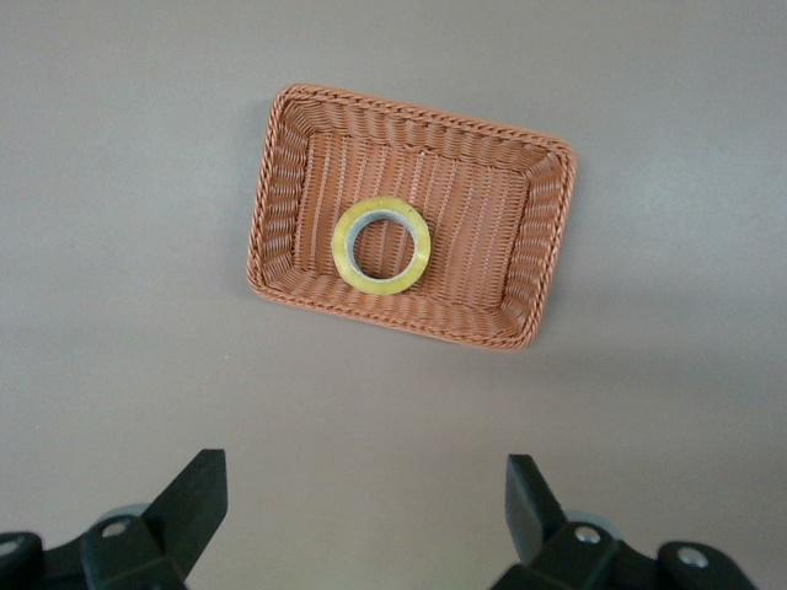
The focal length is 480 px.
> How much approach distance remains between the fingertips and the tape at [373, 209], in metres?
0.404m.
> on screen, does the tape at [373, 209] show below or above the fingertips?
Above.
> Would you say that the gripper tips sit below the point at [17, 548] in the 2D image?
No.
